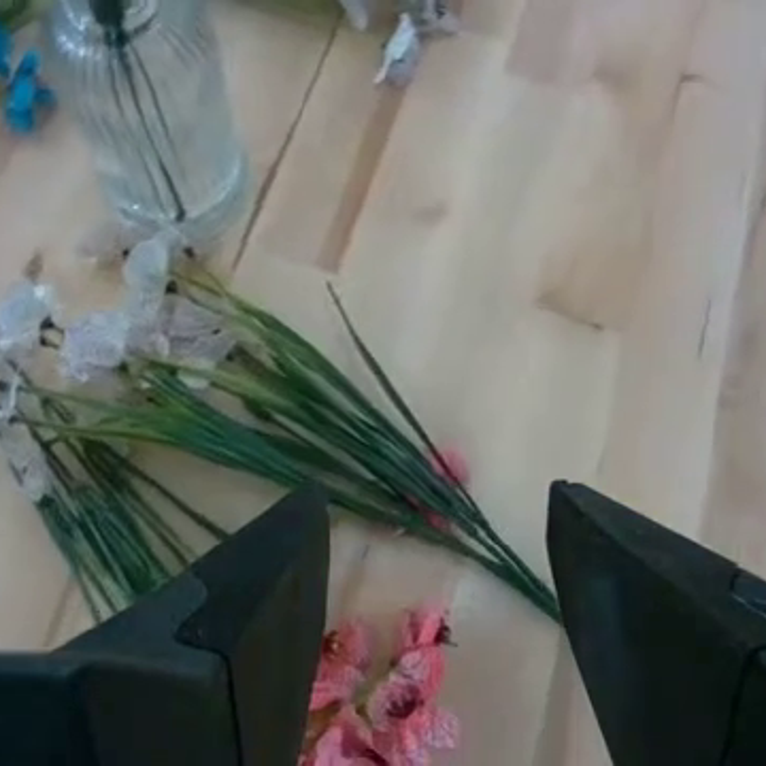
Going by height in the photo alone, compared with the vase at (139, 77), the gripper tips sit lower.
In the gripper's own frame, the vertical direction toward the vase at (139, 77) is up.
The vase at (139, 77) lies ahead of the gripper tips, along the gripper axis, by 15.7 centimetres.
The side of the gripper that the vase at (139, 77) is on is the left.
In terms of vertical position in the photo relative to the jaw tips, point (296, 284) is further up.
